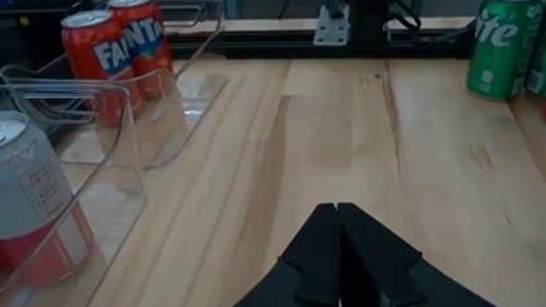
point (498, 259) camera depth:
316 mm
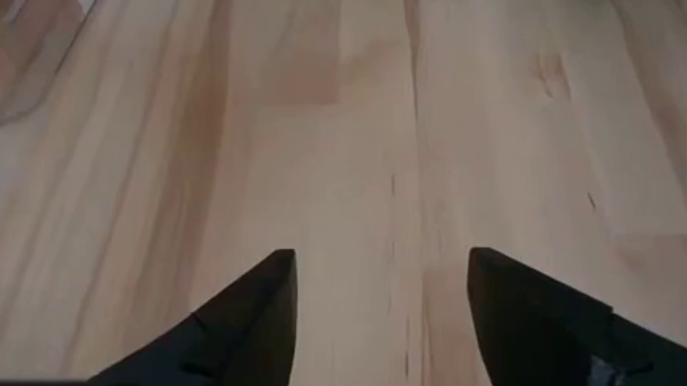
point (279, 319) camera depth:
86 mm
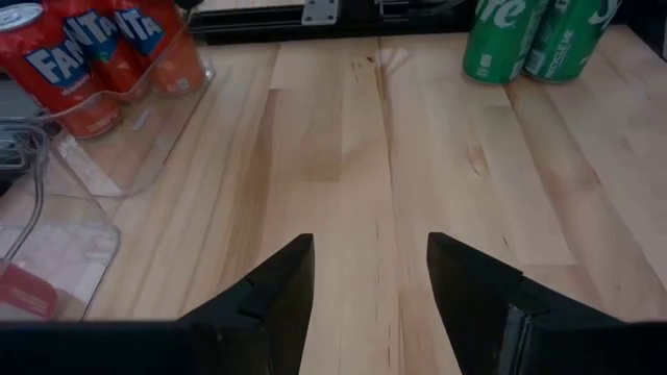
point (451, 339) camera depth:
88 mm
